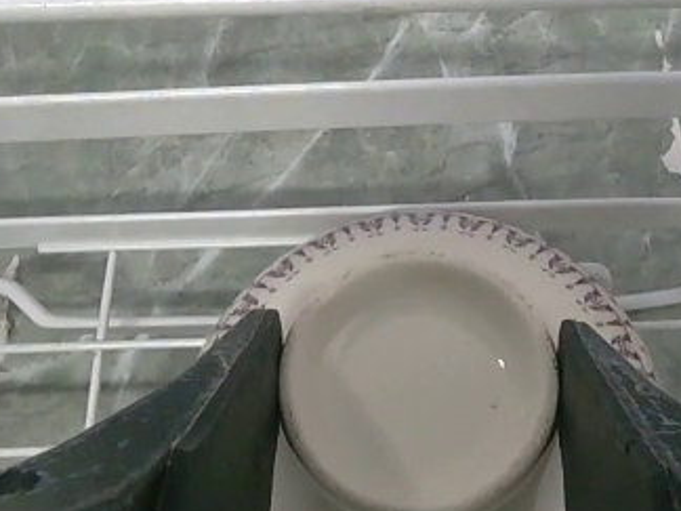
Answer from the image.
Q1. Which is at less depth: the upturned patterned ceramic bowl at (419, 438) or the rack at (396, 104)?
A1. The upturned patterned ceramic bowl sits closer.

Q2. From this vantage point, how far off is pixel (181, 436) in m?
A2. Maybe 0.096 meters.

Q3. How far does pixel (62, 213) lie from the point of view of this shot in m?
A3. Somewhere near 0.286 meters.

